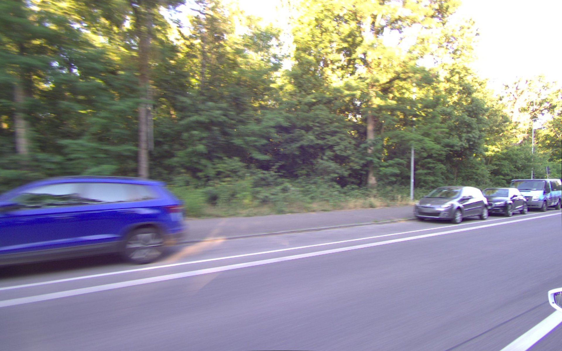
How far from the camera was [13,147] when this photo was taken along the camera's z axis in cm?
1160

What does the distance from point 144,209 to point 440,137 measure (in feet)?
77.4

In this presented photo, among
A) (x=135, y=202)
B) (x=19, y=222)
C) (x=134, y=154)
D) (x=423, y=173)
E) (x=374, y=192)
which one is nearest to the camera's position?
(x=19, y=222)

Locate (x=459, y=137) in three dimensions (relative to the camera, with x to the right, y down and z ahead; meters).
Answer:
(14.95, -3.23, 24.36)

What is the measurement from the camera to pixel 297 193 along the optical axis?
1379 centimetres

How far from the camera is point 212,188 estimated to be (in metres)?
12.0

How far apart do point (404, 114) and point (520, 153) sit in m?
20.0

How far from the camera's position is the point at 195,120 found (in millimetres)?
13908

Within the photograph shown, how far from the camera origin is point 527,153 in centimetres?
3212

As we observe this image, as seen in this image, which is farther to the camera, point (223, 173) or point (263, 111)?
point (263, 111)

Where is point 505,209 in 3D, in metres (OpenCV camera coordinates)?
(11.15, 1.55, 14.44)

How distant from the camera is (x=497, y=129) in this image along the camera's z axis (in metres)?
32.0

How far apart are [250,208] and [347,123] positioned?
39.7 feet

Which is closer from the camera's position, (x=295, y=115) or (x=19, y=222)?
(x=19, y=222)

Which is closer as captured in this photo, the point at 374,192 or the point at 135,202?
the point at 135,202

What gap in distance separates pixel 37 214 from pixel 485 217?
1466 cm

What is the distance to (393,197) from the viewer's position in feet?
63.4

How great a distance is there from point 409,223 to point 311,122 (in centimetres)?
1107

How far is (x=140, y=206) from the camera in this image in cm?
546

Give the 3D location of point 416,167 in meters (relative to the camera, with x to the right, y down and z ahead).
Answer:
(10.29, -0.76, 22.22)

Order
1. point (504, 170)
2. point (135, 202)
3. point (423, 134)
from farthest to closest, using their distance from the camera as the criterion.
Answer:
point (504, 170), point (423, 134), point (135, 202)

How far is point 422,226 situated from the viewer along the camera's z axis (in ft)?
32.7

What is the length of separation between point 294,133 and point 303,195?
592 cm
